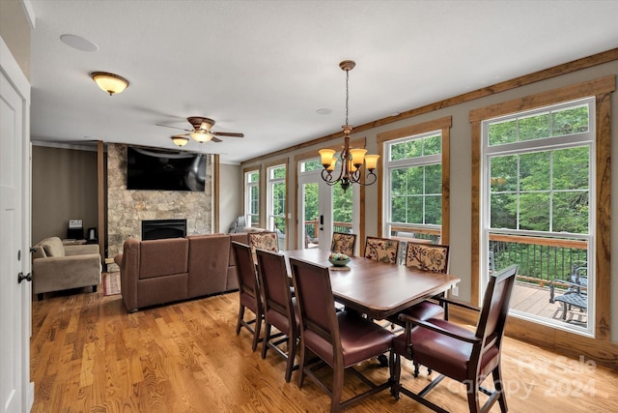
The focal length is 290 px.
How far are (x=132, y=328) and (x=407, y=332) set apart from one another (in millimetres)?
2929

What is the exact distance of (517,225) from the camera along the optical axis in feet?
10.1

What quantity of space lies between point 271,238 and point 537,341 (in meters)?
3.19

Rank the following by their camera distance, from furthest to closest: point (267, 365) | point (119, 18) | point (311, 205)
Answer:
point (311, 205) > point (267, 365) > point (119, 18)

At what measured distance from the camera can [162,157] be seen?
6.64 m

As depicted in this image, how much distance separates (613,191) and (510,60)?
4.62 ft

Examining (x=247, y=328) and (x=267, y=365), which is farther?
(x=247, y=328)

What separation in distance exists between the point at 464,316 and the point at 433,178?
68.0 inches

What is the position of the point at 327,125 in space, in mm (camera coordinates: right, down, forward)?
(308, -1326, 4707)

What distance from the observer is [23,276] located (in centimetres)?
176

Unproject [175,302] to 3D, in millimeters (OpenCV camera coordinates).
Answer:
(-1850, 1322, 3982)

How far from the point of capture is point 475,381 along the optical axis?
1575mm

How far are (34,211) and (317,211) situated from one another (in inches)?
230

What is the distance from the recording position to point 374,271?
2.64m

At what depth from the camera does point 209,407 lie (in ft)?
6.37

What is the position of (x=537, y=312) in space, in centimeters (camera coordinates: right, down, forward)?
(235, 109, 296)

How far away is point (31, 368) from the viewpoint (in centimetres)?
233

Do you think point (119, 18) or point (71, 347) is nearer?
point (119, 18)

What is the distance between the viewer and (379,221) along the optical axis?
4336mm

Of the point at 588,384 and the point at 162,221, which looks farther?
the point at 162,221

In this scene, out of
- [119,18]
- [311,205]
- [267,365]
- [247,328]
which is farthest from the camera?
[311,205]

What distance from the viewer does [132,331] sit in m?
3.08

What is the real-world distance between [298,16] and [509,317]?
345 centimetres
